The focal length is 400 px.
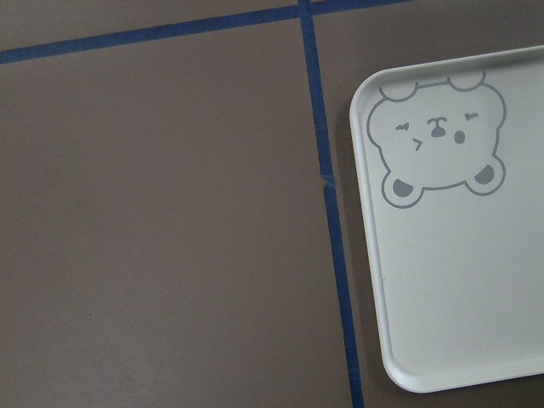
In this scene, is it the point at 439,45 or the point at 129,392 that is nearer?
the point at 439,45

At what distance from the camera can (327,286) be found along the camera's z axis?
13.08 inches

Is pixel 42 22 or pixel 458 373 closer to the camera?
pixel 42 22

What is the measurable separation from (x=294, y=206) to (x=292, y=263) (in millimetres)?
48

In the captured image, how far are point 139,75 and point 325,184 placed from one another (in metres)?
0.173

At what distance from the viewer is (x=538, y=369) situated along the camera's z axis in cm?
33.3

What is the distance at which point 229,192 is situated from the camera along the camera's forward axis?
32.5cm

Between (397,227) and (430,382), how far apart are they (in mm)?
134

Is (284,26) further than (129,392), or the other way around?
(129,392)

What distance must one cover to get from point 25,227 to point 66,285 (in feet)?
0.192

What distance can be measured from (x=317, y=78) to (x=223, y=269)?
174 mm

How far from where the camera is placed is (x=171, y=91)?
0.317 m

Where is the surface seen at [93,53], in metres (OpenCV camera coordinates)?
(-0.143, -0.121, 0.314)

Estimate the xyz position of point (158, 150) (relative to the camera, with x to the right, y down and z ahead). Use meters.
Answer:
(-0.093, -0.046, 0.322)

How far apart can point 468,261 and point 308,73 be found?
0.669 feet

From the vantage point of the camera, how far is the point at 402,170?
323 mm

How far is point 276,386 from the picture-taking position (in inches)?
13.39

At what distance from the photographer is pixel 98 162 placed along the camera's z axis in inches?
12.68

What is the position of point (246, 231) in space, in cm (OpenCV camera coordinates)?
(-2.2, 2.1, 32.8)

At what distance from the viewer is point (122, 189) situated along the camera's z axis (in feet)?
1.063

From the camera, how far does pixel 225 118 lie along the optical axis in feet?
1.048
